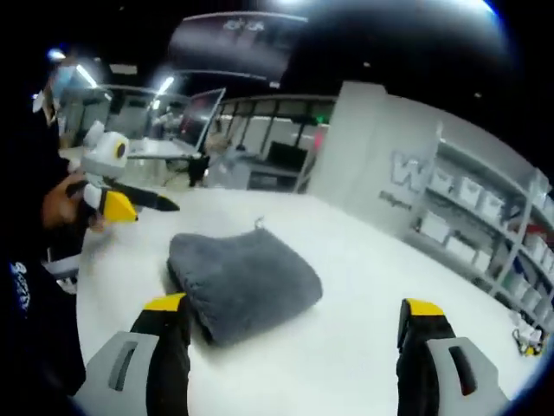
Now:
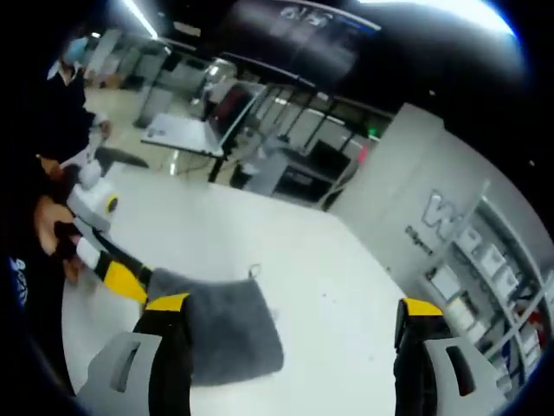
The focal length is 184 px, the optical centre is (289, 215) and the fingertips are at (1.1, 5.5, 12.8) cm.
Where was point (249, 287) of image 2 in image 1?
[261, 234]
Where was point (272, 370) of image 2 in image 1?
[314, 299]
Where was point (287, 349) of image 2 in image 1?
[322, 276]
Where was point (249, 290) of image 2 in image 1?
[262, 236]
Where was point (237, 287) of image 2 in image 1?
[252, 234]
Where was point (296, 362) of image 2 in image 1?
[331, 299]
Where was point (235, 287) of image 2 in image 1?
[250, 234]
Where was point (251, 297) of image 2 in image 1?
[267, 240]
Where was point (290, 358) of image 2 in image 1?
[326, 288]
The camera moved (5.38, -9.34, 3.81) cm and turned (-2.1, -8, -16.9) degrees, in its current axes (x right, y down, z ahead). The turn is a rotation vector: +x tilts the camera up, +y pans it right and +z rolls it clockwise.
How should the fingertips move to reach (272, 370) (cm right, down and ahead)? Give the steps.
In image 1: (314, 299)
Lens distortion: too large to triangulate
Depth by eye ≈ 20.5 cm
Right of the camera ≈ -2.6 cm
Down from the camera ≈ 23.5 cm
Offset = (right, down, depth) - fingertips = (-2.6, 23.5, 20.5) - (1.1, 5.5, 12.8) = (-3.7, 18.0, 7.7) cm
Would closing now pinch that exact spot? no
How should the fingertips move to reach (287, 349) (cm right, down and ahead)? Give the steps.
In image 1: (322, 276)
Lens distortion: too large to triangulate
Depth by eye ≈ 29.0 cm
Right of the camera ≈ -0.3 cm
Down from the camera ≈ 26.2 cm
Offset = (right, down, depth) - fingertips = (-0.3, 26.2, 29.0) - (1.1, 5.5, 12.8) = (-1.4, 20.7, 16.2) cm
Would closing now pinch that exact spot? no
